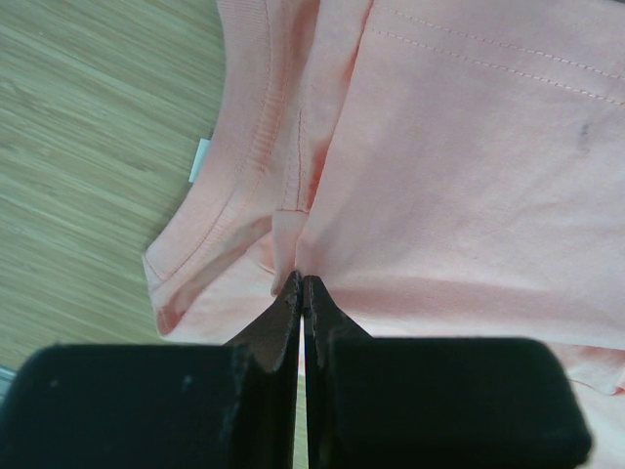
- depth of the surface at x=21, y=348
Reply in plain English.
- Estimated at 11.7 inches.
- What distance is the surface at x=238, y=147 from the camera at? Reply in plain English.
- Maybe 6.8 inches.
- Depth reading at the surface at x=398, y=93? Reply in plain English.
- That's 6.0 inches.
- Tell me if the surface at x=242, y=320 is nearer to the camera than 6 inches. Yes or no?
- No
